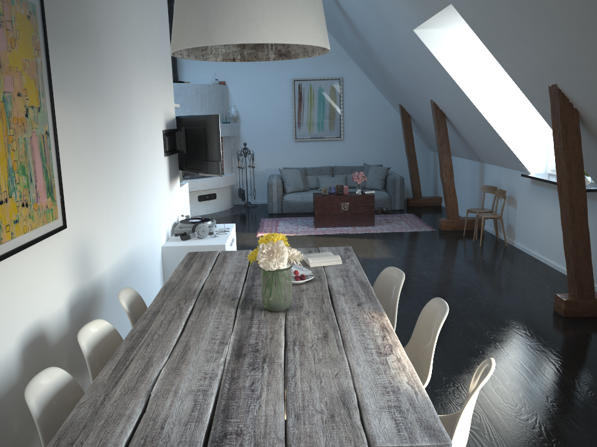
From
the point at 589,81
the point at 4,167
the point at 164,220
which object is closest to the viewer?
the point at 4,167

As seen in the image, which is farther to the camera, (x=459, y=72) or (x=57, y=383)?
(x=459, y=72)

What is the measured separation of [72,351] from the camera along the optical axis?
9.94 feet

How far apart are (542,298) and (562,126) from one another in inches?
64.0

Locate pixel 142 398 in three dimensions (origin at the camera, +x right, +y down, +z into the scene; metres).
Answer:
(-0.51, 0.57, 1.81)

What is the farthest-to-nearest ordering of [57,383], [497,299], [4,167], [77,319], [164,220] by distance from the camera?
[164,220]
[497,299]
[77,319]
[4,167]
[57,383]

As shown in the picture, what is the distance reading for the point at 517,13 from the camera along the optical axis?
12.8 ft

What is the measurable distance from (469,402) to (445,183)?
6421 millimetres

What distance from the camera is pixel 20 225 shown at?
8.01 feet

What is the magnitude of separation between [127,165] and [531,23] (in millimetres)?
3078

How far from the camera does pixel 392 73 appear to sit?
8659 mm

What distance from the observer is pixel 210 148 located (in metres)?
5.67

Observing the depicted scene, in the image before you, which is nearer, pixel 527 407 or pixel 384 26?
pixel 527 407

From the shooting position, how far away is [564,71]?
3.97m

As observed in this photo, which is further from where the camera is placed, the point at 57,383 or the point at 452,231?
the point at 452,231

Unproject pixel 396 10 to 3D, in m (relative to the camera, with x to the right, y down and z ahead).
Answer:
(1.08, -2.34, 6.13)

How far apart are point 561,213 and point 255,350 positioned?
337 centimetres

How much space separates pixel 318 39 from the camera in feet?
7.40

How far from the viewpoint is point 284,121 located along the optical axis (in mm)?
10807

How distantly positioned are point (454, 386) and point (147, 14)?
4.03 meters

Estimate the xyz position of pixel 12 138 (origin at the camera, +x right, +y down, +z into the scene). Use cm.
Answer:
(-124, -37, 239)

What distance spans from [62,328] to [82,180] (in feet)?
2.92

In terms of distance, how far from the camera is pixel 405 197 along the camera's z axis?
438 inches
